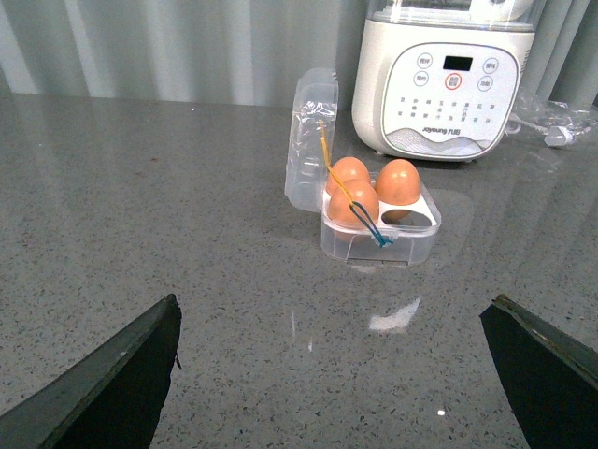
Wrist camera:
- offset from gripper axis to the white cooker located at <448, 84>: 166 millimeters right / 0 millimeters up
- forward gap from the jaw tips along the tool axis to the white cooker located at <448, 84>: 379 millimeters
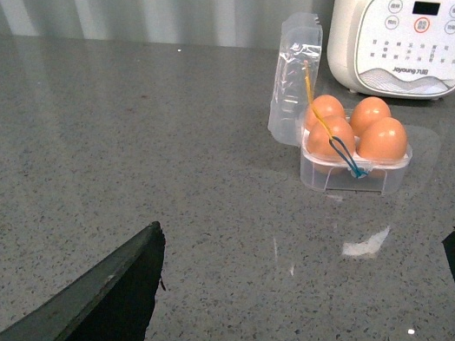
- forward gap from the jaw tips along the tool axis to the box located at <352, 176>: 180 millimeters
